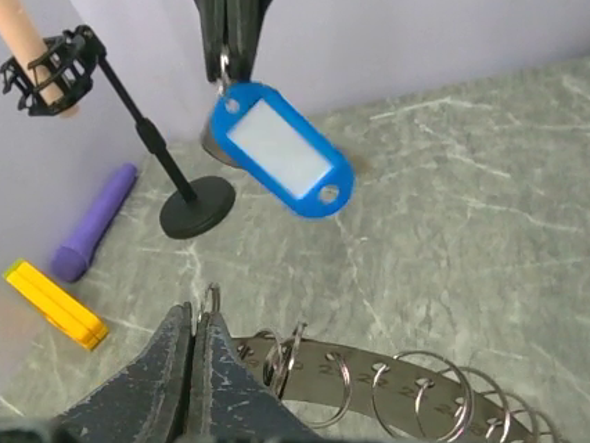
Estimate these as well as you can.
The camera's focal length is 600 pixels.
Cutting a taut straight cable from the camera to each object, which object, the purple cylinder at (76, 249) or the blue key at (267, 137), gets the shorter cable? the blue key
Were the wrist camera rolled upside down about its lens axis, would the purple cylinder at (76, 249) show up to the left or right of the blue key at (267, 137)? right
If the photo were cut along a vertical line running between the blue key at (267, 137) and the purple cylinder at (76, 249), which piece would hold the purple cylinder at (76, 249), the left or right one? left
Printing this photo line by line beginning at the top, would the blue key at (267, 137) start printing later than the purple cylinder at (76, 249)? no
